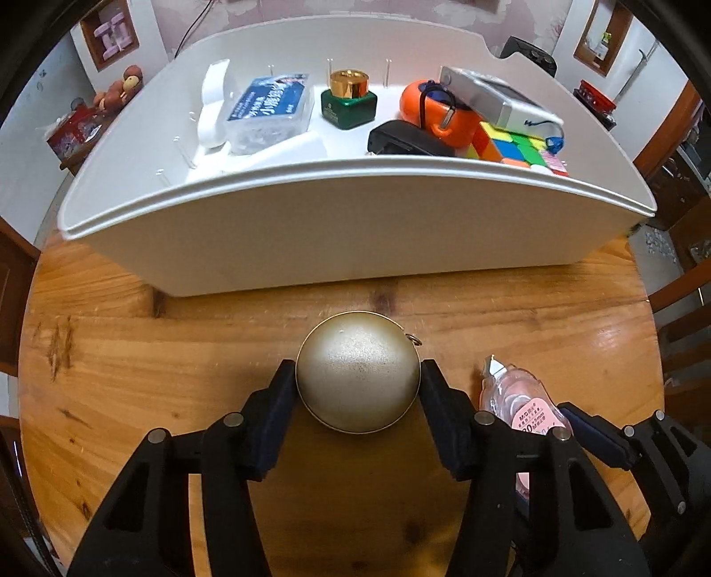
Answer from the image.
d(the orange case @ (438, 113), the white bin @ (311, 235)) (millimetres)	147
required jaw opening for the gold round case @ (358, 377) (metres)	0.050
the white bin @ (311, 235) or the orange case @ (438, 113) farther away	orange case
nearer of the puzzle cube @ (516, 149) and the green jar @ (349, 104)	puzzle cube
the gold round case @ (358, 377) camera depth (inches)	3.9
